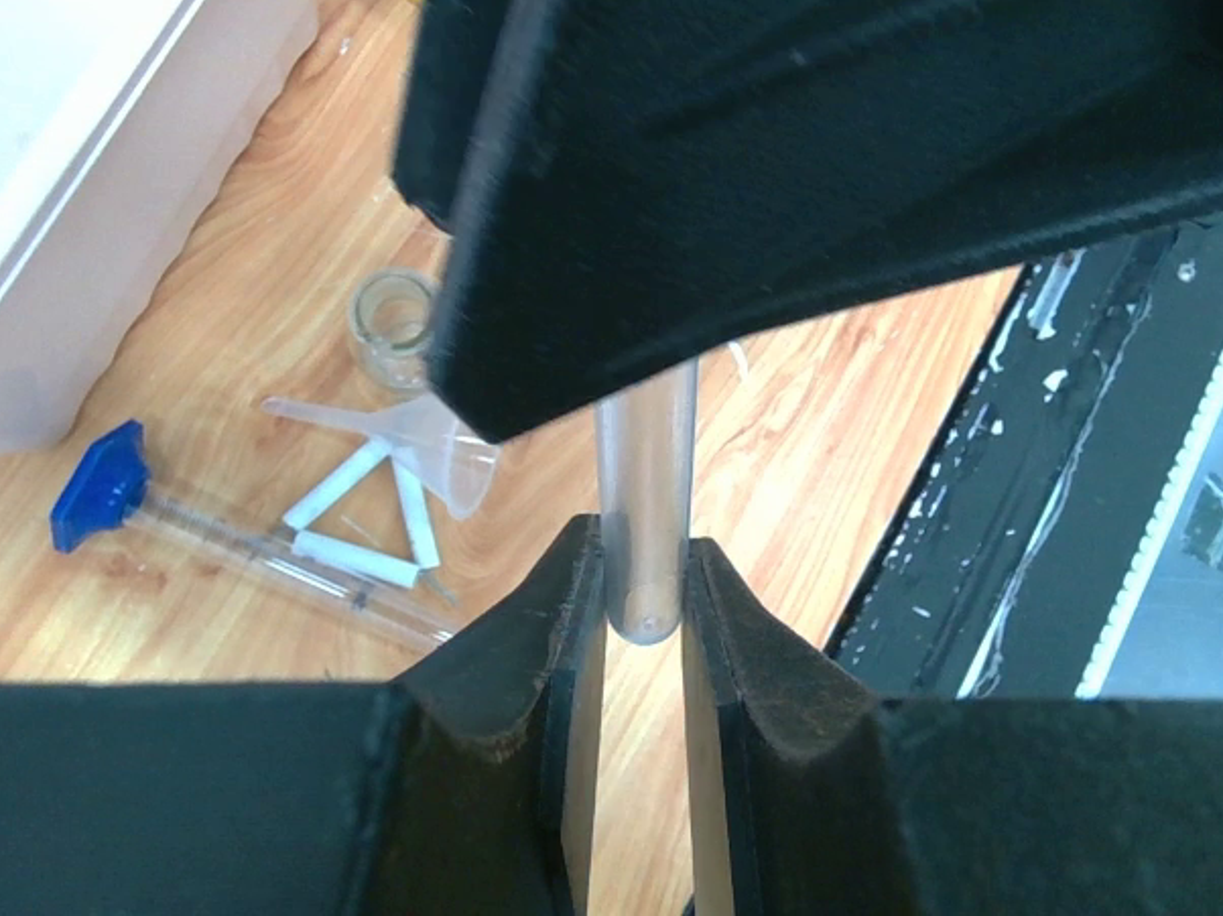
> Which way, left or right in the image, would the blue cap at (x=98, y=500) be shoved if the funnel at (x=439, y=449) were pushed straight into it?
left
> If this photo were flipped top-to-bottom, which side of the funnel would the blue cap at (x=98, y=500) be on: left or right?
left
